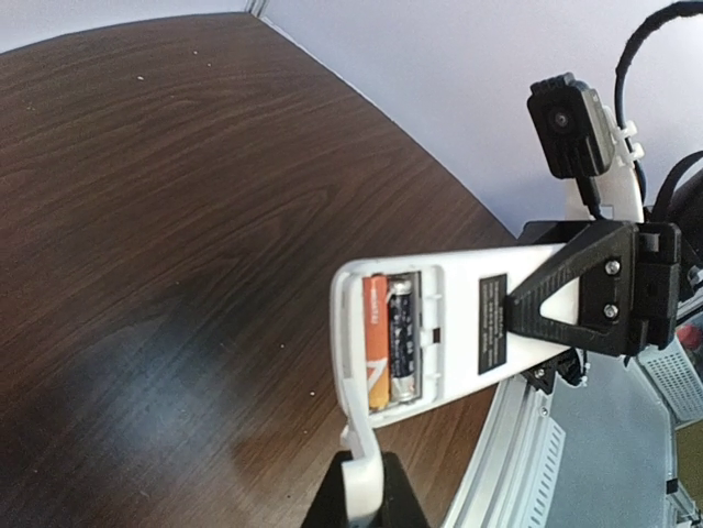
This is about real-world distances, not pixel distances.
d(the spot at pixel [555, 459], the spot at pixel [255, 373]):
34.7 cm
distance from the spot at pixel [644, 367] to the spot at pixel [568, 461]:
43.2 cm
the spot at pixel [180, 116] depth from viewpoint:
34.6 cm
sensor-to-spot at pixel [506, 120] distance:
53.1 cm
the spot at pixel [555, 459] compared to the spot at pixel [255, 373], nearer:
the spot at pixel [255, 373]
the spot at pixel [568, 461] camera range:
35.9 cm
